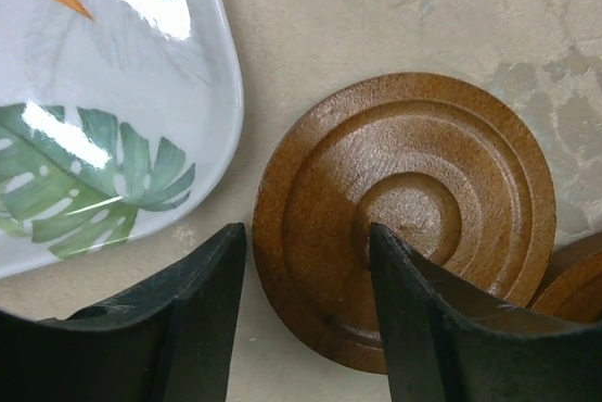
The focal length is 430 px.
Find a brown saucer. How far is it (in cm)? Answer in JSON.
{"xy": [415, 153], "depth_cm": 15.1}
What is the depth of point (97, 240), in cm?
14.5
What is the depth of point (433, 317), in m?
0.076
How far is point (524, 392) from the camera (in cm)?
5.0
